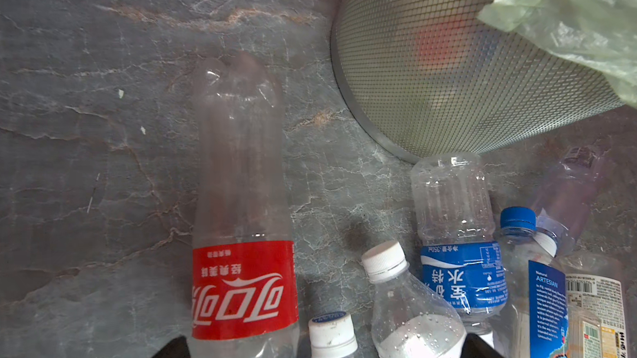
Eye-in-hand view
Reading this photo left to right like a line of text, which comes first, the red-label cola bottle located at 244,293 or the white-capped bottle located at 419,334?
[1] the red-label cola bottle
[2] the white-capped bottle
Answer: [1]
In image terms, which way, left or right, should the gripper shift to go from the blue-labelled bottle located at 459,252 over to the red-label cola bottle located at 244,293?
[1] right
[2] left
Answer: [2]
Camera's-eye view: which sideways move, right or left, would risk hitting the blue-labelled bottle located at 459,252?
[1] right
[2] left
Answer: [1]
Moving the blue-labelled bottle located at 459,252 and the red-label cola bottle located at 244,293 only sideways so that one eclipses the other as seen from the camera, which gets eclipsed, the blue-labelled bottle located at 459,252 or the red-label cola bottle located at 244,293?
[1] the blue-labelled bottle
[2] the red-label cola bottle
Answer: [1]
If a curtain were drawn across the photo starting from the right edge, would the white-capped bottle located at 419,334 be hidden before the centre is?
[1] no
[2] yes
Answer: [2]
